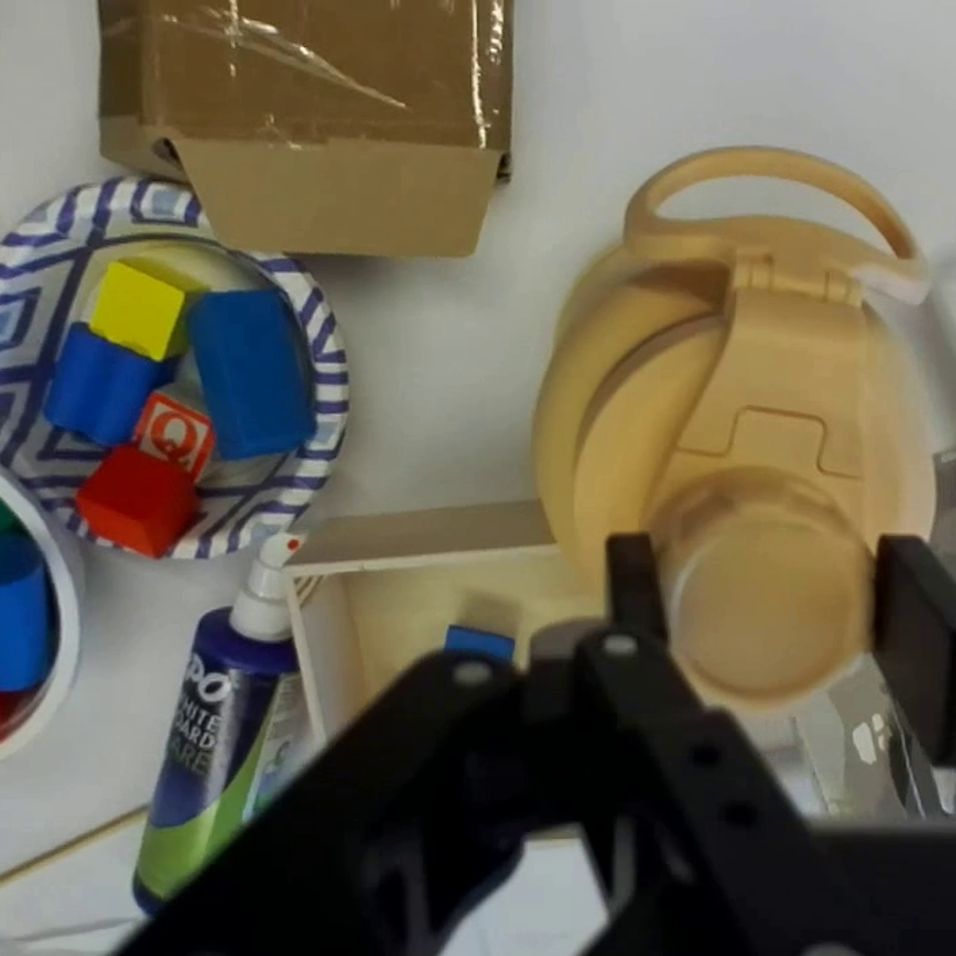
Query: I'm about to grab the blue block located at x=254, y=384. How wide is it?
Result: about 38 millimeters
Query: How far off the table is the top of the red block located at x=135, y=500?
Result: about 53 millimeters
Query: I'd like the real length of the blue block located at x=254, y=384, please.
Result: about 62 millimeters
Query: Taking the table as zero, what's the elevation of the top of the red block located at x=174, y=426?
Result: about 27 millimeters
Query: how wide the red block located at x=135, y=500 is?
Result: about 40 millimeters
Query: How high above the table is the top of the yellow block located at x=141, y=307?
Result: about 30 millimeters
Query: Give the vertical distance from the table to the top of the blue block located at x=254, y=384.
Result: about 44 millimeters
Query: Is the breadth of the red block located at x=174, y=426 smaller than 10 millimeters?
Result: no
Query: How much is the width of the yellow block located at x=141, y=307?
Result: about 33 millimeters
